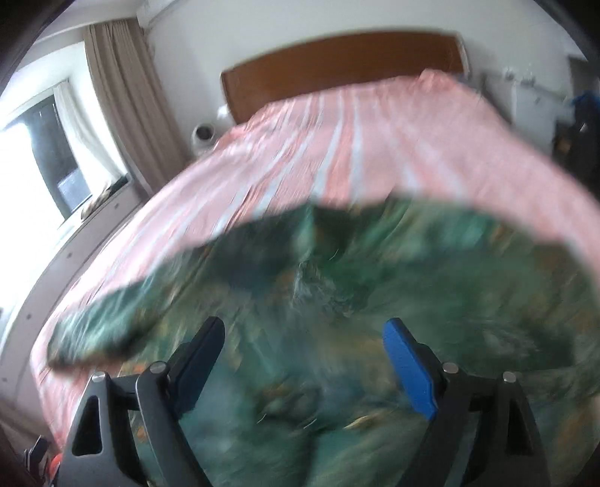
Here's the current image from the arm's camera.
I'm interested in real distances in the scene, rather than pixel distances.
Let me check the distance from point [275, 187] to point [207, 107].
1.869 metres
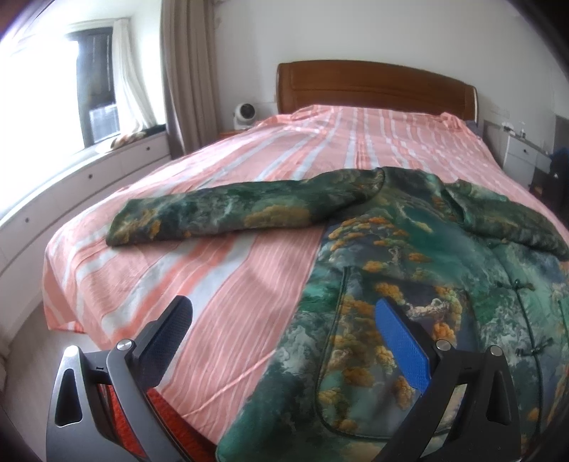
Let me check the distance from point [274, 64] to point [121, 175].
1.717 metres
